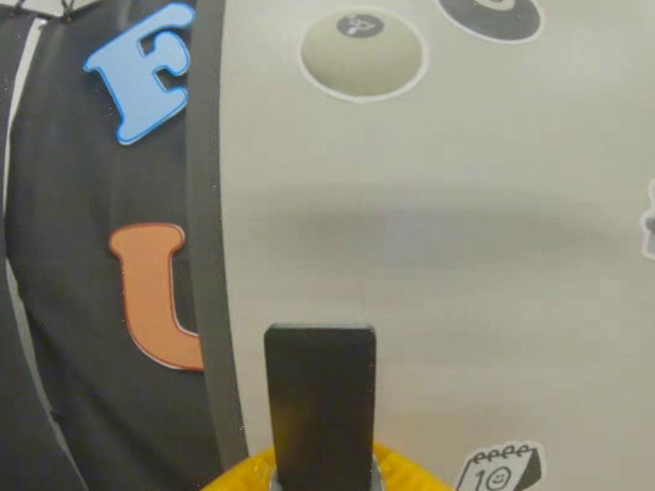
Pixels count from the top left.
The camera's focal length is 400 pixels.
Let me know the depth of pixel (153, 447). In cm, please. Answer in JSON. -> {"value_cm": 70.8}
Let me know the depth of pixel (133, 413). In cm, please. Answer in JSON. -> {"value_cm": 71.8}
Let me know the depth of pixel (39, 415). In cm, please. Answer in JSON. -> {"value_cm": 71.5}
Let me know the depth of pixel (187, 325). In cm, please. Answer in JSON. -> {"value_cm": 69.8}
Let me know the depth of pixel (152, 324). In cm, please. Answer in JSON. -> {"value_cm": 70.9}
